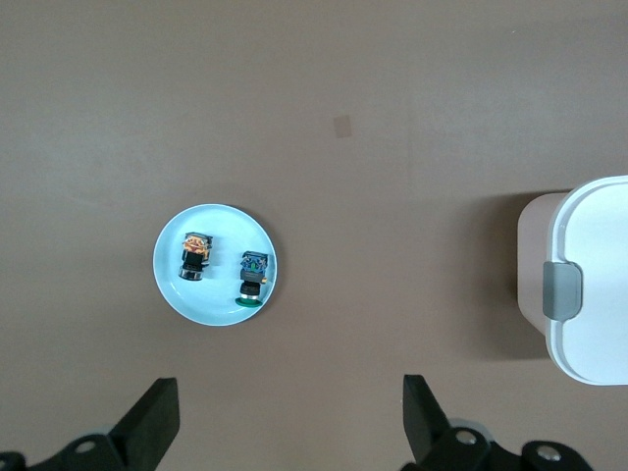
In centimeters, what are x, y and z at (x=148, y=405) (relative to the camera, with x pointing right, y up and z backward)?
(-5.6, -5.6, -12.6)

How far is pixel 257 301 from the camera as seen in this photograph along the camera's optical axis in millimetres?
559

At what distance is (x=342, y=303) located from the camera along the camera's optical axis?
578 mm

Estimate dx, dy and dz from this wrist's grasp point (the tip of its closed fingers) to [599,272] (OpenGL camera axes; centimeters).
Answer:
(31.3, 2.7, -24.0)

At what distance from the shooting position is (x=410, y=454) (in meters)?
0.611

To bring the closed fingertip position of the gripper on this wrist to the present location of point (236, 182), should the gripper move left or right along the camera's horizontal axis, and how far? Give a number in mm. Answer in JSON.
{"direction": "left", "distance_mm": 107}

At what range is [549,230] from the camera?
0.413m

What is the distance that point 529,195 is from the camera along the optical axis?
54.6 centimetres

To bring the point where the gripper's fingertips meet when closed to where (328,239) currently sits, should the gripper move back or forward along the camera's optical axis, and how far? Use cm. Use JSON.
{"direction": "forward", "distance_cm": 40.1}

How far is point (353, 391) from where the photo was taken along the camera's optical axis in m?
0.599

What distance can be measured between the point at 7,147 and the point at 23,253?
16.0cm

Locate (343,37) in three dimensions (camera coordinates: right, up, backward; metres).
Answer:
(0.037, 0.279, -0.522)

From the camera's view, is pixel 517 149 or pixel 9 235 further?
pixel 9 235

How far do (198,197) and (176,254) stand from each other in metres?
0.093

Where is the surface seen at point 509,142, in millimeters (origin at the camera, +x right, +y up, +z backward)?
(273, 137, -536)

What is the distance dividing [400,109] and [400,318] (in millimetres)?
307

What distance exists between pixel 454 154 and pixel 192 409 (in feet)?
1.858

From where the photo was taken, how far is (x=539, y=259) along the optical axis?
0.444m

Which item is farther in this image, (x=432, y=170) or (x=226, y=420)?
(x=226, y=420)

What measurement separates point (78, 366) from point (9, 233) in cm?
23.4

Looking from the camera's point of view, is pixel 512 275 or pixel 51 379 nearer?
pixel 512 275

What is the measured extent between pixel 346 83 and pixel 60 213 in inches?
18.44

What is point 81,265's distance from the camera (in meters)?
0.583

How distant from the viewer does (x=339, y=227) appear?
561mm

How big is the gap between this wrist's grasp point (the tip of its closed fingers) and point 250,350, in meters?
0.454
